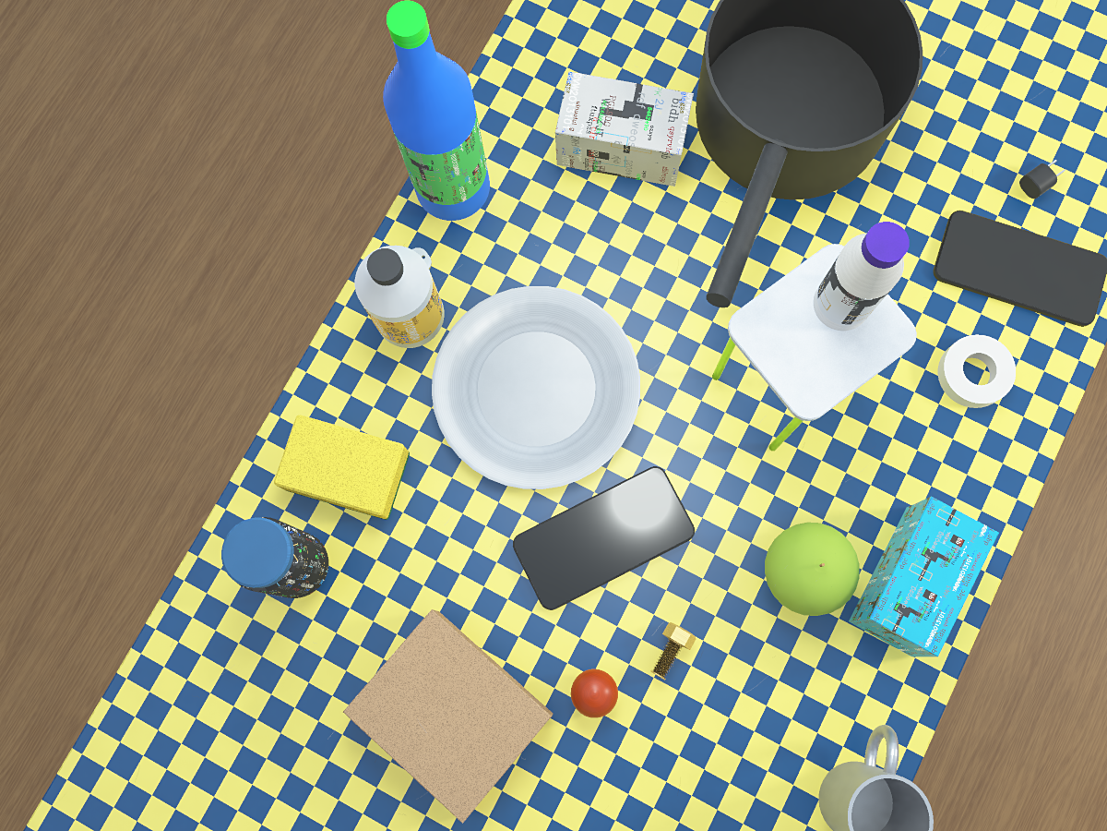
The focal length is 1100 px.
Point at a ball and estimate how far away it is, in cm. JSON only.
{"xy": [594, 693], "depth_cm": 96.6}
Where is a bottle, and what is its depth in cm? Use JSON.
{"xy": [862, 276], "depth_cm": 79.1}
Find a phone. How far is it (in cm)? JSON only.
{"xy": [1021, 268], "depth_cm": 107.5}
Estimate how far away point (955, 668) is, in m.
1.004
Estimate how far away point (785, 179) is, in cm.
105.8
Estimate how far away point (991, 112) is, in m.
1.119
